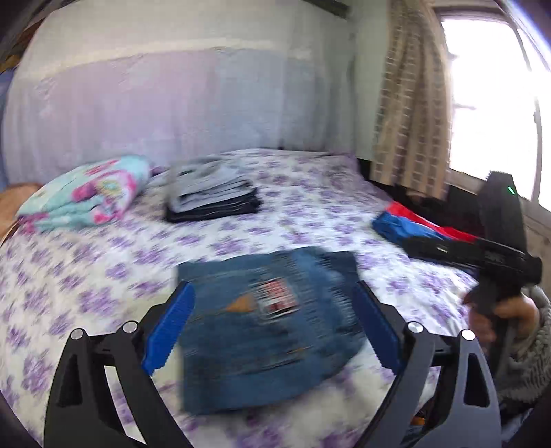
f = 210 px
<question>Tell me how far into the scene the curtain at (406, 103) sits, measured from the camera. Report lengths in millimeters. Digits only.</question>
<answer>628</answer>
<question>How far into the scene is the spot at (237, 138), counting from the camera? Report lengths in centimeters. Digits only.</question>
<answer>85.8</answer>
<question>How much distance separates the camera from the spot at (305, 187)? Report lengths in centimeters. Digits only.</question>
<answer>85.1</answer>
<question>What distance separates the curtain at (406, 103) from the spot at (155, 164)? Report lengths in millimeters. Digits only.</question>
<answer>1099</answer>
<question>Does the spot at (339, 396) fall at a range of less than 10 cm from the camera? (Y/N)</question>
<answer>N</answer>
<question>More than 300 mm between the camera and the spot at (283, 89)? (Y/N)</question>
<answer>Y</answer>
